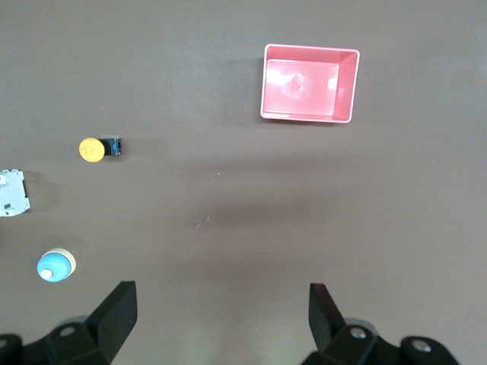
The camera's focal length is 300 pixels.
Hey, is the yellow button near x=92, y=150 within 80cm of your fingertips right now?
yes
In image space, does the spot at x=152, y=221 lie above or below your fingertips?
above
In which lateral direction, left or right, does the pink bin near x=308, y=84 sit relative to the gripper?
right
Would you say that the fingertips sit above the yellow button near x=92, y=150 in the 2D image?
no
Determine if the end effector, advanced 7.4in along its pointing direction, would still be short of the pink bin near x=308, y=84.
yes
